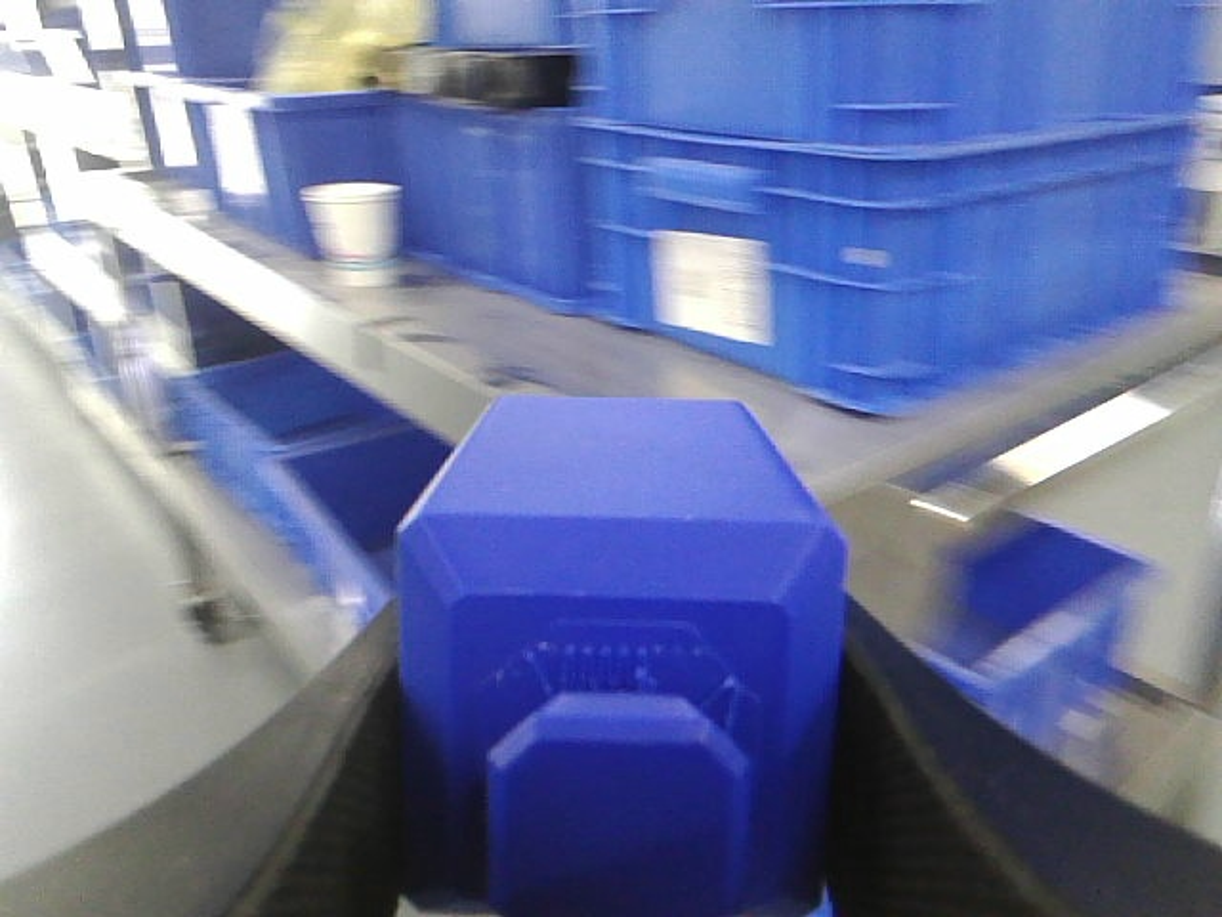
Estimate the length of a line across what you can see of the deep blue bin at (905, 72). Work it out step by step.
Real size ≈ 46.5 cm
Endpoints: (589, 72), (1188, 72)
Size in the image = 1188 − 589 = 599 px
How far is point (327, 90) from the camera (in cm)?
109.7
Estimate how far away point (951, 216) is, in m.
0.619
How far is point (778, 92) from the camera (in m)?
0.620
